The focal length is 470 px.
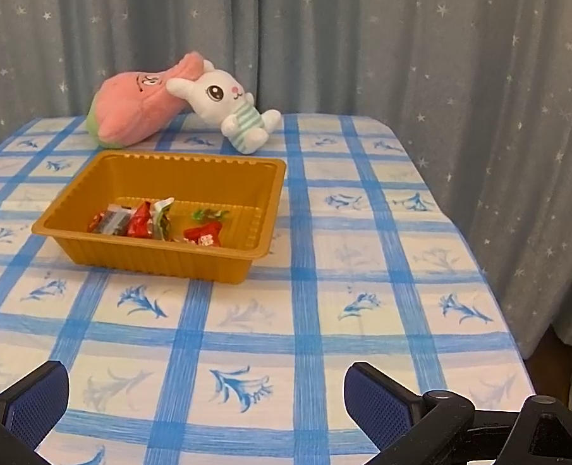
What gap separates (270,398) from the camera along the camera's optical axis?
0.393 meters

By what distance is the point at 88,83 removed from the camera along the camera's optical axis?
985 millimetres

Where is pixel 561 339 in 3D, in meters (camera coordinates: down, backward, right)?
(0.354, -1.438, 0.991)

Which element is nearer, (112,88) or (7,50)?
(112,88)

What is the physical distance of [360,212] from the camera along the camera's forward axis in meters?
0.661

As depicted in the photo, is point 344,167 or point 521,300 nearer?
point 344,167

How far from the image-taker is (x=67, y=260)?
1.764 ft

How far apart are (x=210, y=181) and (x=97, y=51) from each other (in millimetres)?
550

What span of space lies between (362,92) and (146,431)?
0.895m

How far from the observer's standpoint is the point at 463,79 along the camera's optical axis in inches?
38.83

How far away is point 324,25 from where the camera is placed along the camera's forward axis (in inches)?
36.82

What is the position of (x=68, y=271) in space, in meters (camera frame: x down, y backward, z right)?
(0.045, -0.519, -0.257)

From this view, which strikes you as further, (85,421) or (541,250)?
(541,250)

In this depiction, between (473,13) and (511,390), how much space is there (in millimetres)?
821

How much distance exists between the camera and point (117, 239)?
0.476m

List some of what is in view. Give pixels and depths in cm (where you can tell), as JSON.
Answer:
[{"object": "white bunny plush", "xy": [234, 105], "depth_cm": 76.7}, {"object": "pink plush", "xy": [139, 108], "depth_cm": 76.1}, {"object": "blue-and-white checked cloth", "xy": [272, 323], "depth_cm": 47.2}, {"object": "orange plastic tray", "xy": [265, 209]}]

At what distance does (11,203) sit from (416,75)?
874mm

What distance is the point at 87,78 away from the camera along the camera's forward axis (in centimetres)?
97.9
